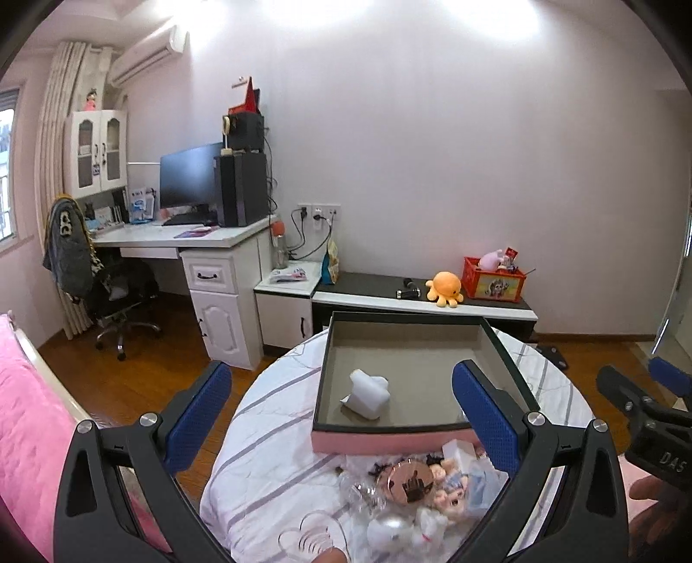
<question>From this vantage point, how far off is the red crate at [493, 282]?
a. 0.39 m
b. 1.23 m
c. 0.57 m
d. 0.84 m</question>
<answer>b</answer>
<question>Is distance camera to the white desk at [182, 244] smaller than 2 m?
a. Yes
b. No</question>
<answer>a</answer>
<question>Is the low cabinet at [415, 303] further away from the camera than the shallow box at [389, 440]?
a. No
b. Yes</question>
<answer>b</answer>
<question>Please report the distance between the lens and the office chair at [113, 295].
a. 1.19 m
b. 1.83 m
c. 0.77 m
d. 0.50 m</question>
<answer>a</answer>
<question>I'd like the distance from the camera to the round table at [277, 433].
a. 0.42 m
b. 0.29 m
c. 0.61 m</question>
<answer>b</answer>
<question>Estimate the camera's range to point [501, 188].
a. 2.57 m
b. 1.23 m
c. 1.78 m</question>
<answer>b</answer>
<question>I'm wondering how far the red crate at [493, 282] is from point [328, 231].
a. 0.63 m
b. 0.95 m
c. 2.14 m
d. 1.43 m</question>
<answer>b</answer>
